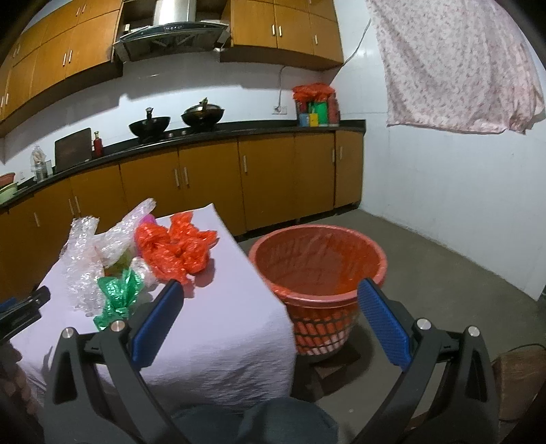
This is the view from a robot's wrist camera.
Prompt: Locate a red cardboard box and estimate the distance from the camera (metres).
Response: I don't see a red cardboard box.

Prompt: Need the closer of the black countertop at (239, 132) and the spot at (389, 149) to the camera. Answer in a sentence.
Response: Between the black countertop at (239, 132) and the spot at (389, 149), the one more in the foreground is the black countertop at (239, 132).

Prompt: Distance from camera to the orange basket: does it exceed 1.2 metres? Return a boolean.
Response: False

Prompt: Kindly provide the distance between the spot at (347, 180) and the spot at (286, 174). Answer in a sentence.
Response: Taking depth into account, the spot at (347, 180) and the spot at (286, 174) are 0.6 metres apart.

